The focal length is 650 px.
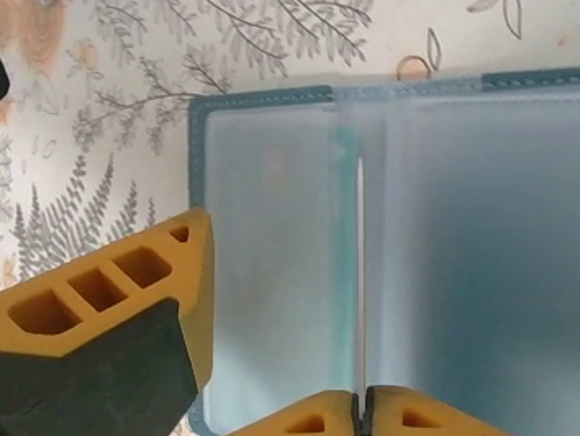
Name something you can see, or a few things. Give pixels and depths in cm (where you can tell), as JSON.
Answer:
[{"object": "frosted sleeves", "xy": [539, 240], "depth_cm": 12.2}, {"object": "thin sheet", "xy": [361, 272]}]

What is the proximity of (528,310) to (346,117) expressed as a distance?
0.062 metres

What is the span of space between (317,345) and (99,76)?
14.5 centimetres

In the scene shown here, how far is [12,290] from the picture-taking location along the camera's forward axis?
128 mm

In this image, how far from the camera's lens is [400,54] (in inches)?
5.91

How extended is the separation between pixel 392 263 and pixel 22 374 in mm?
77

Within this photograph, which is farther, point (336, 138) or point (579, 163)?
point (336, 138)

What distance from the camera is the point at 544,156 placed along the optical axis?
4.76 inches

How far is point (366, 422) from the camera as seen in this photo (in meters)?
0.080

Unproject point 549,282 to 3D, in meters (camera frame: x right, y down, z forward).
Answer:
(0.050, 0.013, 0.121)

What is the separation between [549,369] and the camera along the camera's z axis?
0.122 m

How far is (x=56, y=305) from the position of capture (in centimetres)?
13.3

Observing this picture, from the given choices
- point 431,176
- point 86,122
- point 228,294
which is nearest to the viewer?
point 431,176

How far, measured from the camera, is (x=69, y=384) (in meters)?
0.116

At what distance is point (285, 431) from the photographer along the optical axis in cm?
7.9

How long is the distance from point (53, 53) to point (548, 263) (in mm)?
229

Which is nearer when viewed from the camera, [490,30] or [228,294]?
[490,30]

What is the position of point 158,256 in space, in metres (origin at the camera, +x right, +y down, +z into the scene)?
(-0.029, 0.008, 0.147)
